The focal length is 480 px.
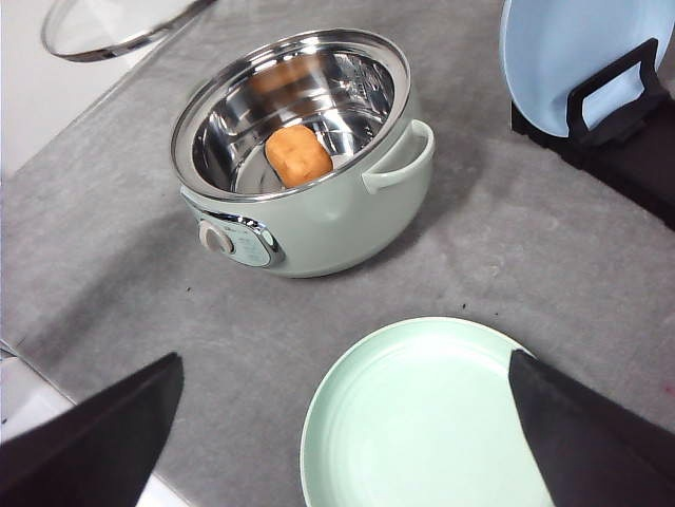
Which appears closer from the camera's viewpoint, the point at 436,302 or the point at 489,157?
the point at 436,302

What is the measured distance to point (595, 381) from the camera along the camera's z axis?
360mm

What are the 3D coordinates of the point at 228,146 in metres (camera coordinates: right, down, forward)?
(-0.130, -0.116, 0.523)

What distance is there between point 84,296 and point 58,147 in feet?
1.188

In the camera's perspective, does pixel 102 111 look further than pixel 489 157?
Yes

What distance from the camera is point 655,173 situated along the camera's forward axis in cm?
43.9

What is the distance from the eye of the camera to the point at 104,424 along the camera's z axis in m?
0.088

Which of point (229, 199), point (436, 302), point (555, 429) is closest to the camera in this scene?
point (555, 429)

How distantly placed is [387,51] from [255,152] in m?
0.185

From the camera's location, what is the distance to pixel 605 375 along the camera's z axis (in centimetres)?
36.0

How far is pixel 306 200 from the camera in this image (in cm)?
38.3

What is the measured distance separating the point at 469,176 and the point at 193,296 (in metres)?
0.326

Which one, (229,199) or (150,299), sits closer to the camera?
(229,199)

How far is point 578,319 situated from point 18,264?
2.228 ft

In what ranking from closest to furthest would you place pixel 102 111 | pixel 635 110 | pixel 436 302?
pixel 436 302, pixel 635 110, pixel 102 111

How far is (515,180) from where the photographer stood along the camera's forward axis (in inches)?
19.35

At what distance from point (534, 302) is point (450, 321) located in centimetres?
7.7

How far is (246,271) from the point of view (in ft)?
1.709

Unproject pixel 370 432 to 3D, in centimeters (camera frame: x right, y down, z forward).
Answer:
(1.9, 14.2, 37.6)

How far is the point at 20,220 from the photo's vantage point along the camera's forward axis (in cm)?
70.3

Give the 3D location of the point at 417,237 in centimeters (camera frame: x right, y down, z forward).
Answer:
(7.1, -1.5, 48.4)

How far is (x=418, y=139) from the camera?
410 mm

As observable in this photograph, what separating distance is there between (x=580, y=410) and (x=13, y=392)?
60.1 centimetres
